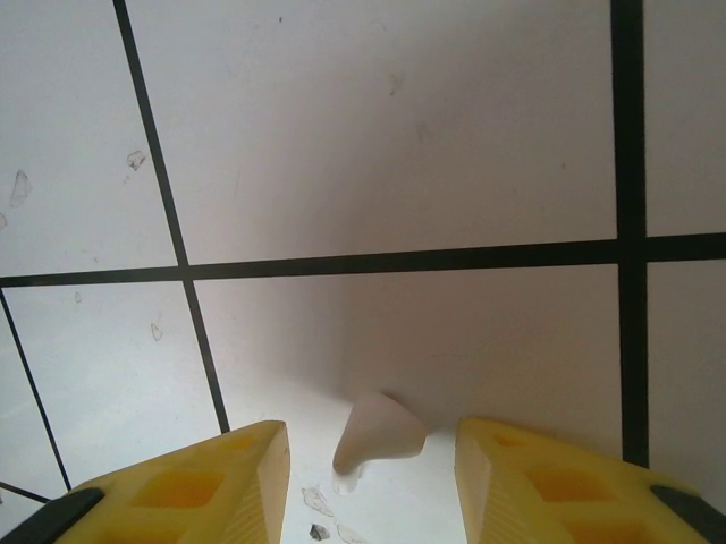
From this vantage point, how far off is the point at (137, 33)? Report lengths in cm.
10.2
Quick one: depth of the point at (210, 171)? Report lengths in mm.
103
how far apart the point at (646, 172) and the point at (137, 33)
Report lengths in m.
0.108
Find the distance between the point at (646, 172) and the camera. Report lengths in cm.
6.6
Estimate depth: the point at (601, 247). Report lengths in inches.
2.8
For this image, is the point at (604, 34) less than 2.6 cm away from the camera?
No.
